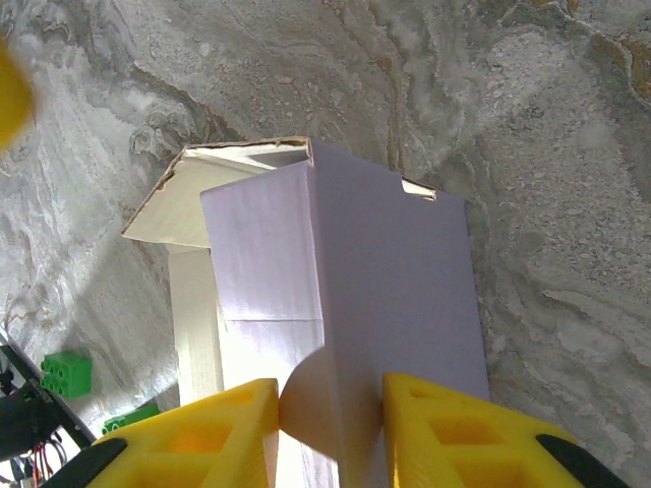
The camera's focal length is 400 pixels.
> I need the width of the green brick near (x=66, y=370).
Approximately 46 mm
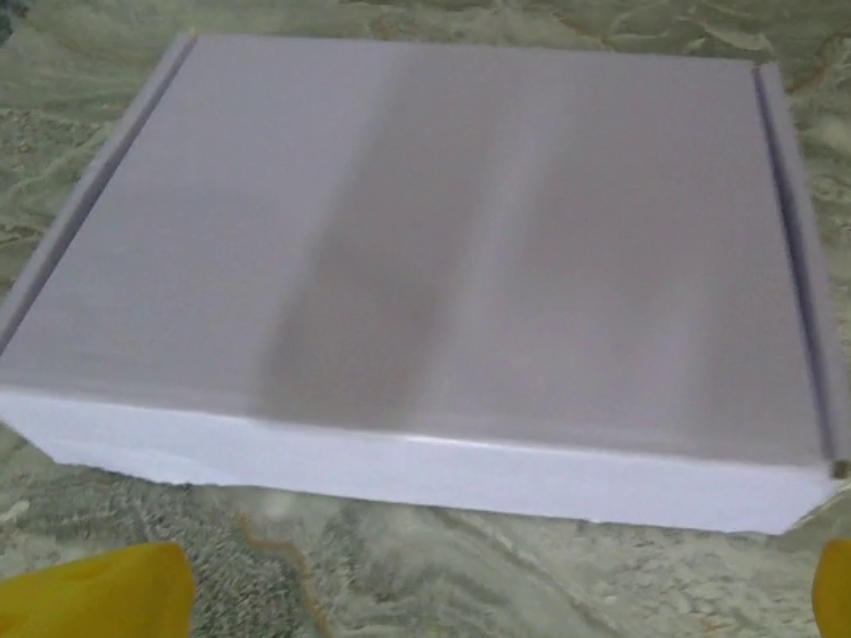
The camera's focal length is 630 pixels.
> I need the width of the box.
Approximately 202 mm
